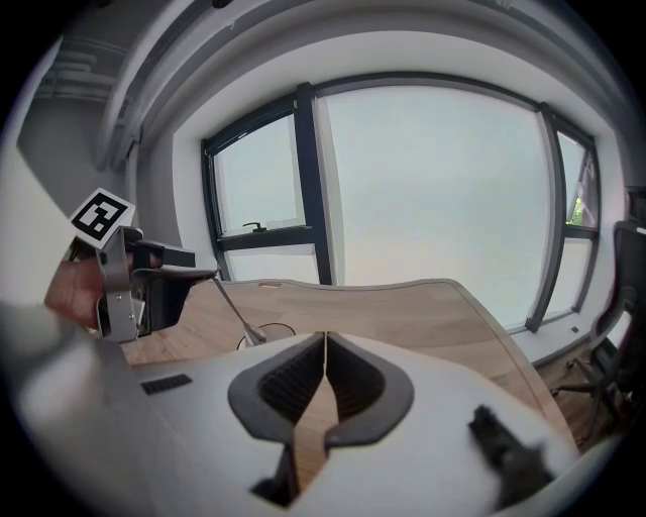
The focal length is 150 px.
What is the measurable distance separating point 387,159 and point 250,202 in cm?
91.5

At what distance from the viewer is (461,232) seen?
67.0cm

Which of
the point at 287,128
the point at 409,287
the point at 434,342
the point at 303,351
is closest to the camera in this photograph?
the point at 303,351

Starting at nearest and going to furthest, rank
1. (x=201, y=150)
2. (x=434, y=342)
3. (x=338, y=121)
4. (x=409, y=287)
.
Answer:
1. (x=434, y=342)
2. (x=409, y=287)
3. (x=338, y=121)
4. (x=201, y=150)

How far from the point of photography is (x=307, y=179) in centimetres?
74.1

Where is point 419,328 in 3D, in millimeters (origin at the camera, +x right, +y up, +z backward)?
(197, -150, -273)

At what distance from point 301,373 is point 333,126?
1.037 m

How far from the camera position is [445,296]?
0.357 meters

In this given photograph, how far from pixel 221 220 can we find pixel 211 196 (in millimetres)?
213

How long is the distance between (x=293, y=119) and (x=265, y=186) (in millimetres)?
461

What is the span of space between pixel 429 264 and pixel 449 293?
47.3cm

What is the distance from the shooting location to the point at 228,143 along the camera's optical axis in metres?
0.864

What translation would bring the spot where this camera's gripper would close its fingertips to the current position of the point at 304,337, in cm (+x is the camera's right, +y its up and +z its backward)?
(-0.7, -0.2, 0.9)

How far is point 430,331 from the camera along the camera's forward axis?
0.839 ft

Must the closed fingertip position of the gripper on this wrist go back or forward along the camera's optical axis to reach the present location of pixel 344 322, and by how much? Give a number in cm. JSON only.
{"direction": "forward", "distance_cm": 22.6}

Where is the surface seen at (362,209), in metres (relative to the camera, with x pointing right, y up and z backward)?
(0.207, 0.263, -0.806)

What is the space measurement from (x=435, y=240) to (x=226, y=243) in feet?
4.735

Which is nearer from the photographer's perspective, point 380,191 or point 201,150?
point 380,191

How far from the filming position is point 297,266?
99.5 cm

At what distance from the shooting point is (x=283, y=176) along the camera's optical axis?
34.43 inches

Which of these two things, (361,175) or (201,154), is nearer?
(361,175)

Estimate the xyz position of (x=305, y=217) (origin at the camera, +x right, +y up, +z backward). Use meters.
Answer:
(-0.108, 0.215, -0.806)

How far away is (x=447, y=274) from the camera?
0.751 metres

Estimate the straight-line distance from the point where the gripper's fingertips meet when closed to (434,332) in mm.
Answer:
288

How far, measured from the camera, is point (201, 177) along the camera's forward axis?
3.073 ft

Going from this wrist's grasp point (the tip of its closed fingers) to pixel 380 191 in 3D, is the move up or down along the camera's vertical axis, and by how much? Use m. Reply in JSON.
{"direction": "up", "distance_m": 0.405}

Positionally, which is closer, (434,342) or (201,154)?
(434,342)
